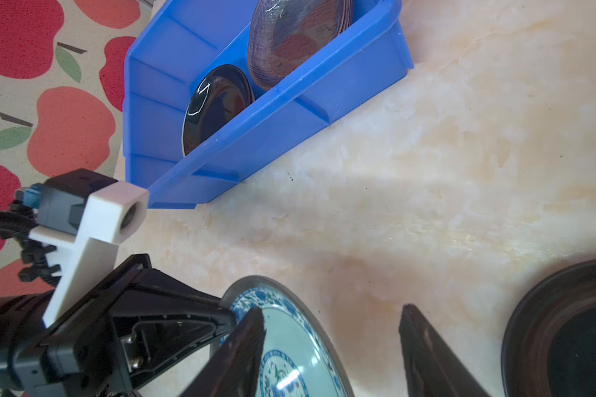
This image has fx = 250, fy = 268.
To widen the gripper's gap from the blue plastic bin at (195, 37), is a move to the left or to the right needed? Right.
With respect to the camera, is the black plate at (222, 96) moved farther or closer when it's brought to the patterned plate at (303, 379)? Closer.
Image-frame direction for moving the black plate at (222, 96) into line with the gripper: left or right? Right.
On which side of the gripper does the patterned plate at (303, 379) appear in the picture, right or left? Left.
Direction in the image for moving the blue plastic bin at (195, 37) to the patterned plate at (303, 379)? Answer up or down. Down.
Against the patterned plate at (303, 379), is the blue plastic bin at (195, 37) nearer to or farther from the camera? Reply closer or farther. Farther.
To drag the black plate at (222, 96) across to the patterned plate at (303, 379), does it go up or down in the image? Down.
